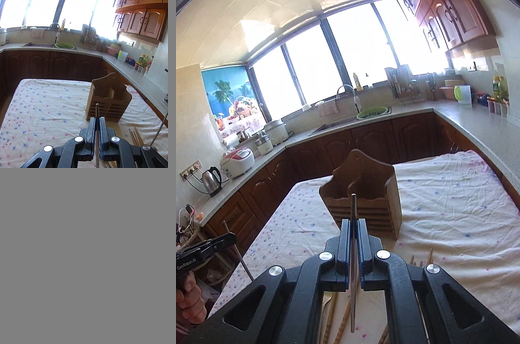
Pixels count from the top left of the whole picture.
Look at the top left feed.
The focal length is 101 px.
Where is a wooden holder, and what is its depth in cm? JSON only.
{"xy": [108, 100], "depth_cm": 34.1}
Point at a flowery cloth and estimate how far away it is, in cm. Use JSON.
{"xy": [39, 111], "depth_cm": 34.3}
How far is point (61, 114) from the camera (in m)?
0.368
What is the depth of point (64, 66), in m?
1.272
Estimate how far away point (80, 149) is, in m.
0.068
